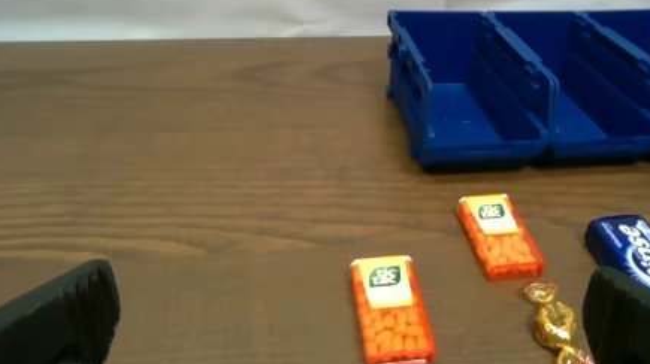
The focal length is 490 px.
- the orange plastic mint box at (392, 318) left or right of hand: right
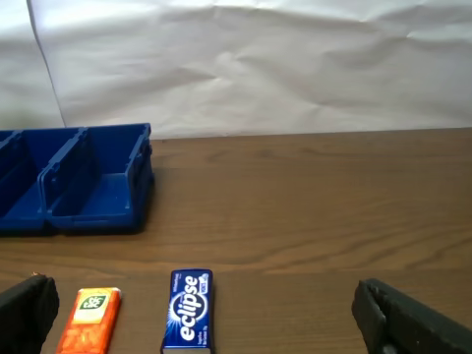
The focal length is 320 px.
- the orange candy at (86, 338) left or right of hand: left
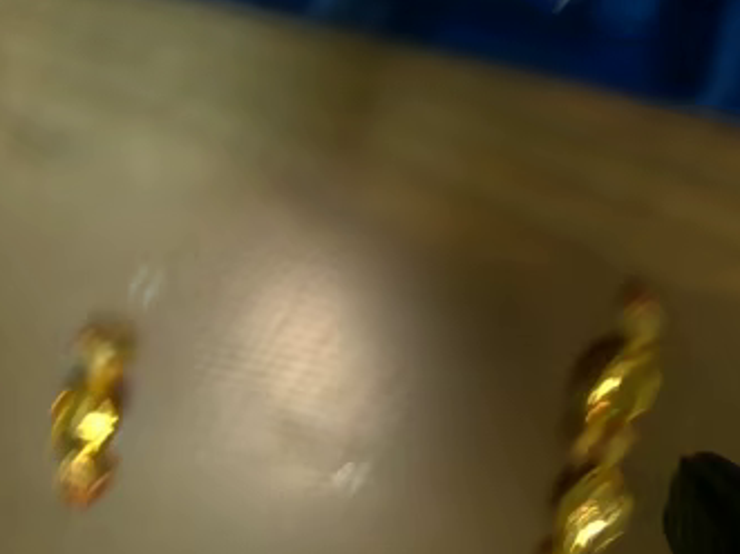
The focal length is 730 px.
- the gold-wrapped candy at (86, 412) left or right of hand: left
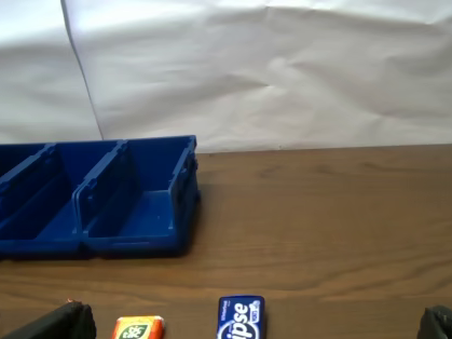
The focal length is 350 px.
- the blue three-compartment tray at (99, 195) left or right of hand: left
